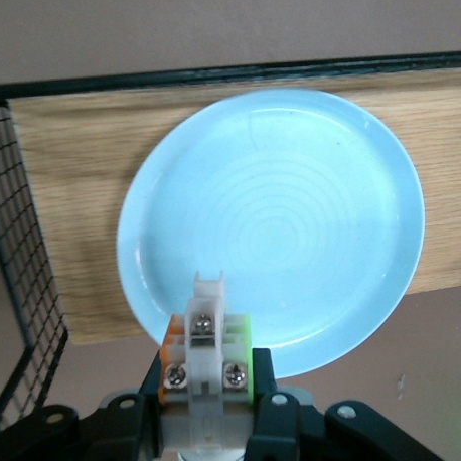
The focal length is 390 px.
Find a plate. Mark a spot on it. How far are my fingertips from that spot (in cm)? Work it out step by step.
Where the fingertips would meet: at (214, 371), depth ≈ 16.4 cm
Plate: at (283, 189), depth ≈ 24.0 cm
Forward = object depth − fingertip depth = 24.0 − 16.4 = 7.6 cm
Right of the fingertips ≈ 3.8 cm
Down from the fingertips ≈ -8.3 cm
Straight-line distance = √(forward² + right² + down²) = √(7.6² + 3.8² + (-8.3)²) = 11.9 cm
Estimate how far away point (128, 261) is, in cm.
22.8
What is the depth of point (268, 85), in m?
0.218
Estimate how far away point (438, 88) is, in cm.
23.8
